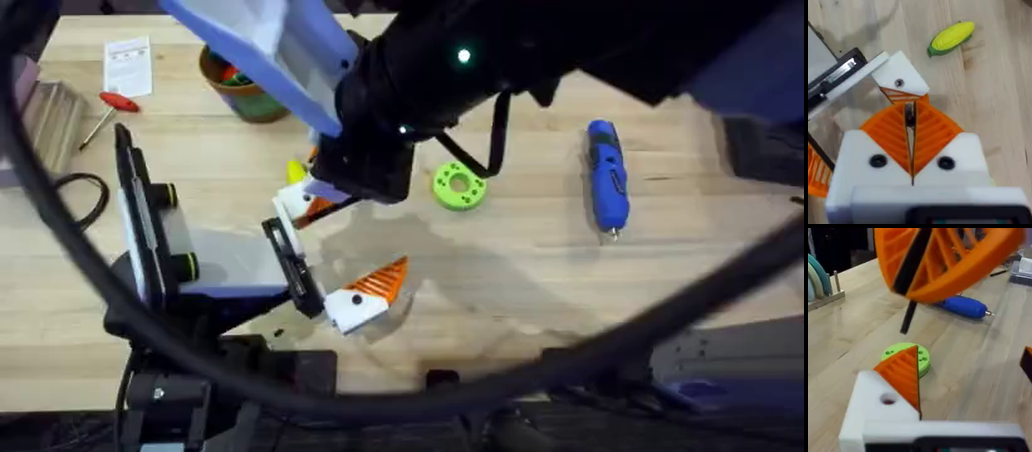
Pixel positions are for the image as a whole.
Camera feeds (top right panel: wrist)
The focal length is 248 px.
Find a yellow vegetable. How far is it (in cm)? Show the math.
Location: (952, 37)
Edges: (927, 52), (973, 25)
Apparent span = sqrt((973 - 927)**2 + (52 - 25)**2) = 53 px
True span ~ 9.0 cm
Depth = focal length * true span / apparent span = 248 * 9.0 / 53 = 42.1 cm
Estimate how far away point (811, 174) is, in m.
0.258
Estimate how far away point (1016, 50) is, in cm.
45.2
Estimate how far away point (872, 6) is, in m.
0.427
